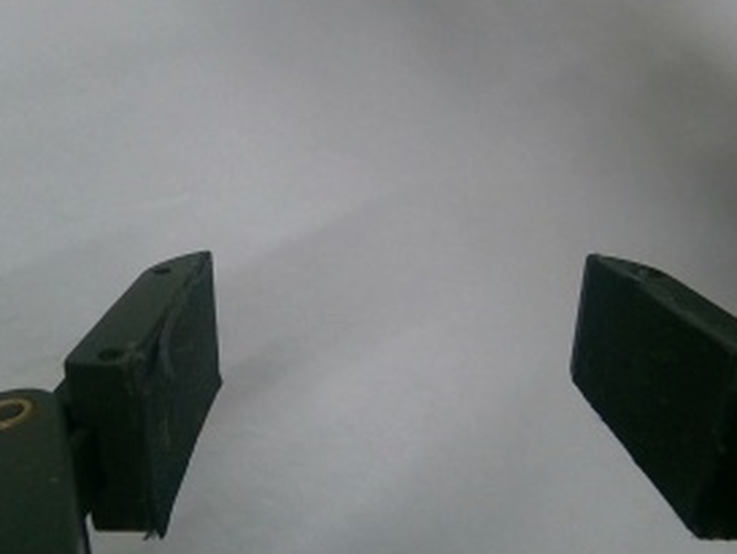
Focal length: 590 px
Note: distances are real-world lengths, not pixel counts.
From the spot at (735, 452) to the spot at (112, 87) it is 161 mm.
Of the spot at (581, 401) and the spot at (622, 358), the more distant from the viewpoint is the spot at (581, 401).
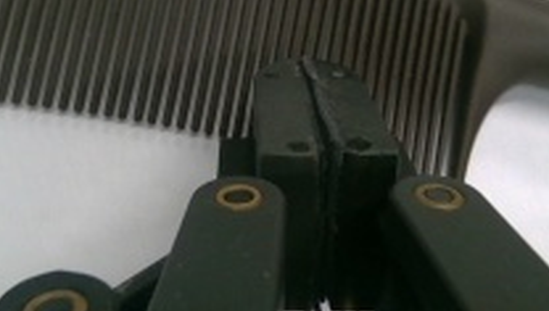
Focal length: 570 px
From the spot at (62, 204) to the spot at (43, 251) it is 8 mm.
